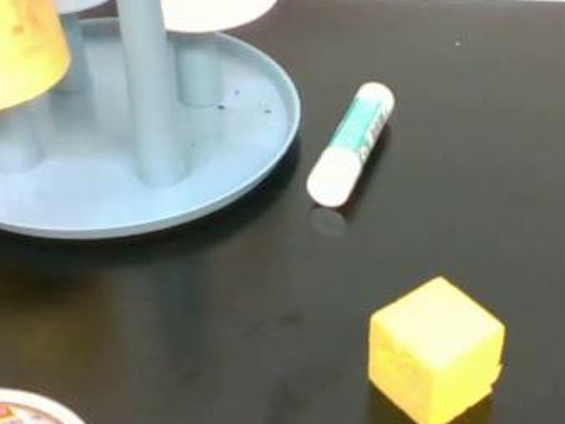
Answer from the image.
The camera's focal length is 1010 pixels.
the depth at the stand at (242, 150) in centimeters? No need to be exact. 55 cm
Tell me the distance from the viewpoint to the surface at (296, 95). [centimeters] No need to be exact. 58 cm
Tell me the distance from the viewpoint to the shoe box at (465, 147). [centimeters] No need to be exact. I can't spot any shoe box.
